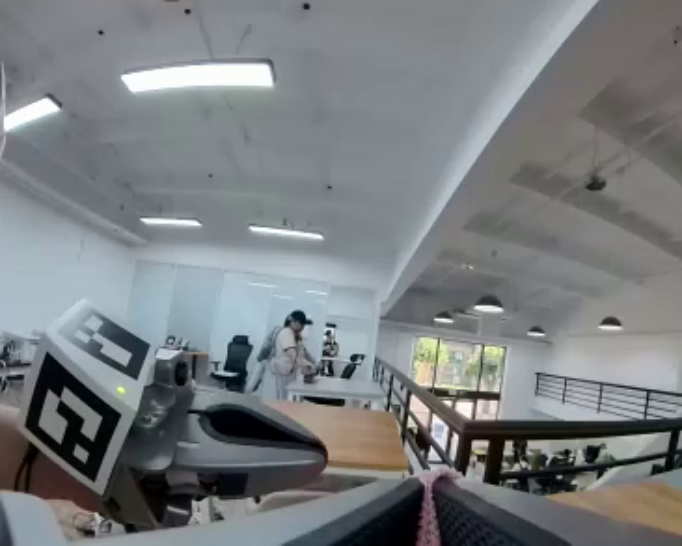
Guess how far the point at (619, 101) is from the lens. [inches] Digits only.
66.4
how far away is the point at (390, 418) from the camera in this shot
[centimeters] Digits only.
187.0
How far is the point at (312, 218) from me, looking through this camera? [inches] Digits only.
244.0
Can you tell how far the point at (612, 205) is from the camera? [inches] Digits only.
121.5
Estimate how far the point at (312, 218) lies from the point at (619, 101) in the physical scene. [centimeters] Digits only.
543.7
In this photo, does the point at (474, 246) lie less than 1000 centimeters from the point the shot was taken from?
Yes.
